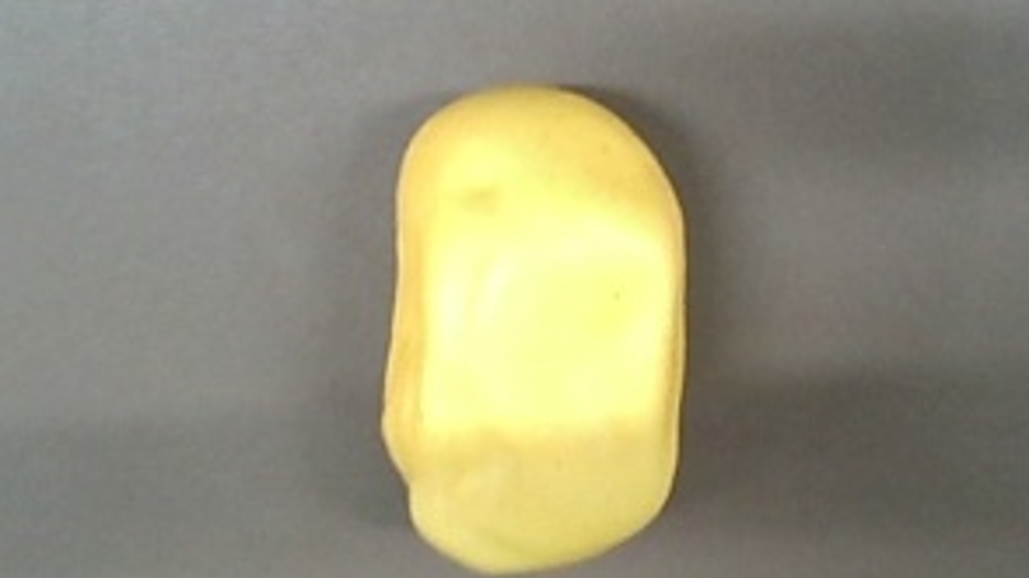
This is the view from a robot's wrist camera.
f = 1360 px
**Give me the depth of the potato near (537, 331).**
approximately 22.8cm

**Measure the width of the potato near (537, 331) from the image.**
approximately 5.1cm

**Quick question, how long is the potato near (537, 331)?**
approximately 8.5cm

